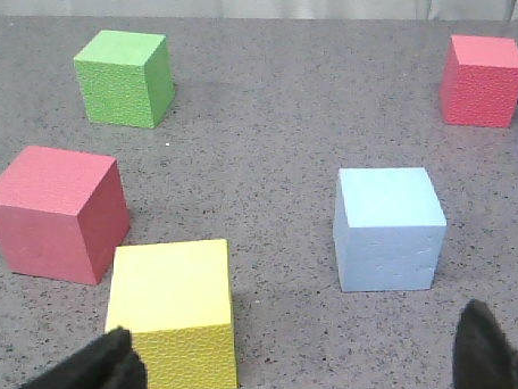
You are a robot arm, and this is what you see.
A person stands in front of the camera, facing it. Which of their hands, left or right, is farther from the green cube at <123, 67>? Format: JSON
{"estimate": "left"}
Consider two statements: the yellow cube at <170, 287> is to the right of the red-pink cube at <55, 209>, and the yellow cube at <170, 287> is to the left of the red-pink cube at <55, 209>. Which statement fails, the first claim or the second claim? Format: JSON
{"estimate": "the second claim"}
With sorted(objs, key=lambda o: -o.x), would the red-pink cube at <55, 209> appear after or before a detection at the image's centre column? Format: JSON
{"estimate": "after"}
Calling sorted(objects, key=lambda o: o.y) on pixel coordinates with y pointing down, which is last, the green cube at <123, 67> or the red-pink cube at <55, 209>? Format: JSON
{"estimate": "the red-pink cube"}
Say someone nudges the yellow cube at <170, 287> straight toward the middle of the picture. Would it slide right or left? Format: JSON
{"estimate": "right"}
